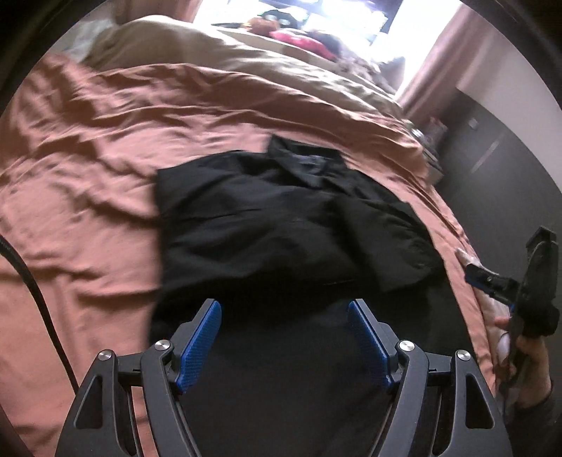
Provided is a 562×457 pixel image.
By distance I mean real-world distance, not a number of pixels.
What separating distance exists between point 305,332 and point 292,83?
78.1 centimetres

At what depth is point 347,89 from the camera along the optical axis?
2.370 feet

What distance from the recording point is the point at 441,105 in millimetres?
1122

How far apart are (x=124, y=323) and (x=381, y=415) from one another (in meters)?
0.273

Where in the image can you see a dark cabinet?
(492, 151)

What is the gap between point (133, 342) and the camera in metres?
0.139

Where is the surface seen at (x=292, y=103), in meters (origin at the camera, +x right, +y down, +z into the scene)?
(0.028, -0.372, 0.489)

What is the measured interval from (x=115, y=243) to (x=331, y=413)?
0.280 meters

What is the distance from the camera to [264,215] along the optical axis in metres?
0.223

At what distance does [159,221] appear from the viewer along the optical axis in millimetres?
219

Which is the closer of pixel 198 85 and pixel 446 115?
pixel 198 85

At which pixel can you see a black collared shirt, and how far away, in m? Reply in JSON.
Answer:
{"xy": [281, 224], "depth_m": 0.225}

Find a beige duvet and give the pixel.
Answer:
(210, 52)

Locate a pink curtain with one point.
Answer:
[436,63]

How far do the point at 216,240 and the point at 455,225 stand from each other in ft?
2.702

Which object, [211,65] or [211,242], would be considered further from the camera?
[211,65]

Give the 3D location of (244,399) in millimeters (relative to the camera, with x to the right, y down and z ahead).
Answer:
(-31, 127, 139)

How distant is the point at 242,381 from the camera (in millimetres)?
149

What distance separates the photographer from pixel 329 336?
203 mm

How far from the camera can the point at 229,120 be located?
410 mm

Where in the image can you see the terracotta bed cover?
(87, 168)

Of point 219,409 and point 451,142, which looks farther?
point 451,142
